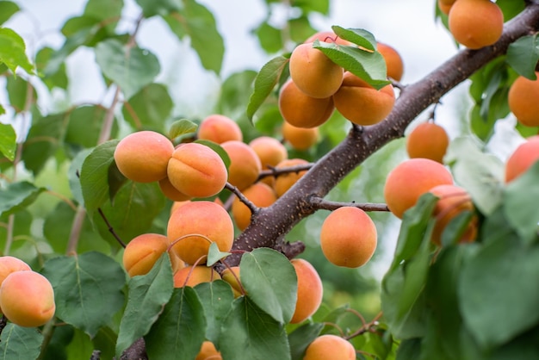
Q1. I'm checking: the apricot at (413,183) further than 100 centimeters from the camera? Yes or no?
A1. no

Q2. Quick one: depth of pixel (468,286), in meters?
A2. 0.513

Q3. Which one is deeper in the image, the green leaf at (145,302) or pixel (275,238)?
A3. pixel (275,238)

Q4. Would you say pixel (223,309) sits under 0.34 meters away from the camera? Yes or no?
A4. no

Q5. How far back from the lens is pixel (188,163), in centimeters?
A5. 70.8

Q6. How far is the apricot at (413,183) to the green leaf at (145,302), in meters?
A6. 0.199

